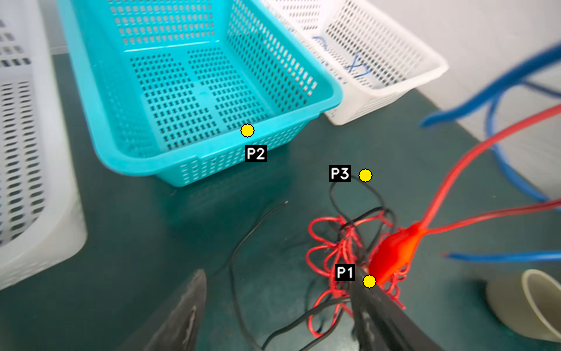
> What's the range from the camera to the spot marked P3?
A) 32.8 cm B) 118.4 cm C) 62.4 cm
A
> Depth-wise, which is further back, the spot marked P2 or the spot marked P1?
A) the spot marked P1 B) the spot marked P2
B
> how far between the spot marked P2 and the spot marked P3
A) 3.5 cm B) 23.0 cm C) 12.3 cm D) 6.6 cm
B
